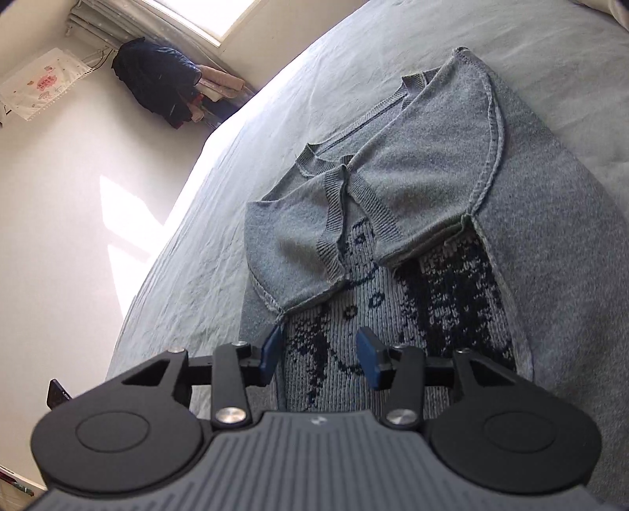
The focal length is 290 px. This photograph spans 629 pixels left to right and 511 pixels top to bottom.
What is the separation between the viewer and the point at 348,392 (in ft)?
0.511

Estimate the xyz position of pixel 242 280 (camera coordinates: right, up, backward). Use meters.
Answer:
(-0.086, -0.022, -0.330)

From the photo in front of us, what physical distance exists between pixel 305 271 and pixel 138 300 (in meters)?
0.894

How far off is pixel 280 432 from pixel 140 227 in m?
1.977

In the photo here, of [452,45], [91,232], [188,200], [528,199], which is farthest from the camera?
[91,232]

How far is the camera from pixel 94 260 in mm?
1337

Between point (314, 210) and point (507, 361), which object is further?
point (314, 210)

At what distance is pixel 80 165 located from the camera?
4.510 feet

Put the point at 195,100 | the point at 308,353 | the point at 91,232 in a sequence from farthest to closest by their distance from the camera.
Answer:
the point at 195,100, the point at 91,232, the point at 308,353

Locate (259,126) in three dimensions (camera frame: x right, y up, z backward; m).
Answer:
(-0.162, 0.376, -0.747)

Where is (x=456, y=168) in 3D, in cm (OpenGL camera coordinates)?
(9.3, 6.2, -17.4)

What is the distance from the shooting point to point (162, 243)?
1021mm

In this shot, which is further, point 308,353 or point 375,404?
point 308,353

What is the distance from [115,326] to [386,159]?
1.663 m

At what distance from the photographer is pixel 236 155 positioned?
75.1 centimetres

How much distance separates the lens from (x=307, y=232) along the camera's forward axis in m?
0.257

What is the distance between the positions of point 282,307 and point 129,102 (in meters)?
2.537

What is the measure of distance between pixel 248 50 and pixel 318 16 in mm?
630

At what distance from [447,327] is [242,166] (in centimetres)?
59.4

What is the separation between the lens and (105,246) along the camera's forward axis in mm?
1417

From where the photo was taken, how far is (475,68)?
7.19 inches

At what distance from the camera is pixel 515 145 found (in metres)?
0.144

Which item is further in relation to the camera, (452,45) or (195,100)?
(195,100)
